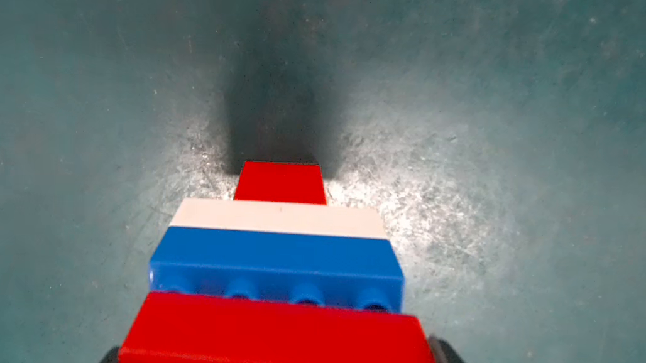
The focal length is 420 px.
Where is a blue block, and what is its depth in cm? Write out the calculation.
Position in the image: (328, 270)
Endpoints: (154, 254), (403, 277)
Apparent size = sqrt((403 - 154)^2 + (277 - 254)^2) = 250 px
Real size: about 5.9 cm
Distance from the camera = focal length * real size / apparent size = 420 * 5.9 / 250 = 9.9 cm
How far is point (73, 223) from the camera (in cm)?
18.9
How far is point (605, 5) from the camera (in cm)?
14.9
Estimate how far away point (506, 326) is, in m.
0.191
